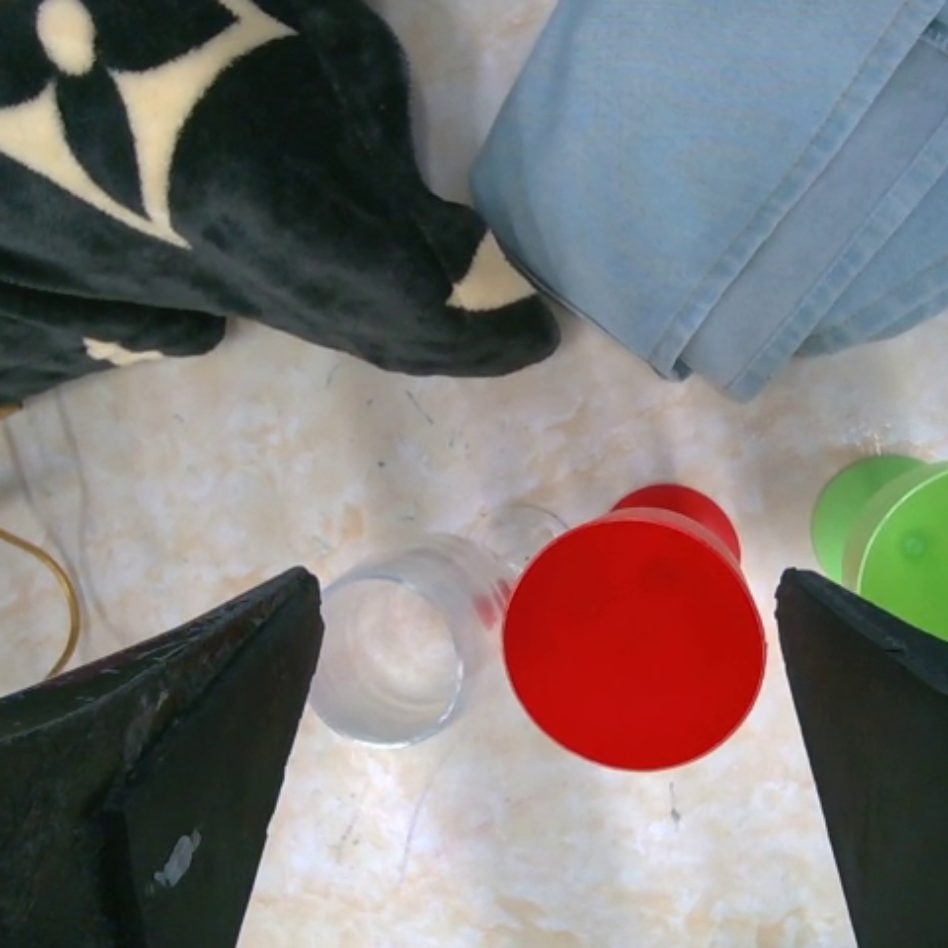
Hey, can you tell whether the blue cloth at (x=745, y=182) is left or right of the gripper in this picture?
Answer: Right
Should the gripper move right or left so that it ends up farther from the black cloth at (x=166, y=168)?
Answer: Right
